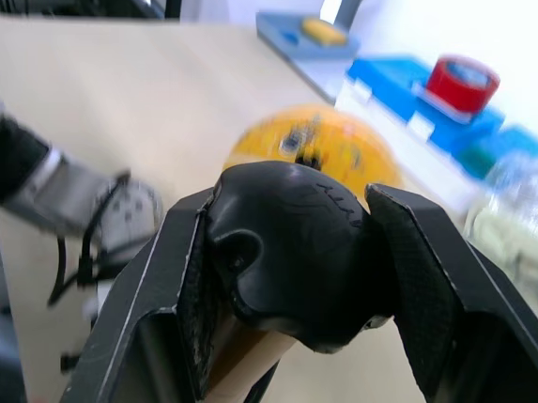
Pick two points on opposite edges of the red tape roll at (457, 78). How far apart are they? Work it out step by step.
Physical size ≈ 9.1 cm
Edge pixels: (436, 64), (488, 99)
Size in the image = √((488 − 436)² + (99 − 64)²) = 63 px
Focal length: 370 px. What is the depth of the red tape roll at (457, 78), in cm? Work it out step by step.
Depth = focal length × physical size / size in the image = 370 × 9.1 / 63 = 53.4 cm
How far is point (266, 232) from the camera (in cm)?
7.2
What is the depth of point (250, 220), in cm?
7.3
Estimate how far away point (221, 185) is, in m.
0.08
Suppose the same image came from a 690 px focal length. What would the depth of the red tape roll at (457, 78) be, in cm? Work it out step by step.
Depth = focal length × physical size / size in the image = 690 × 9.1 / 63 = 99.7 cm
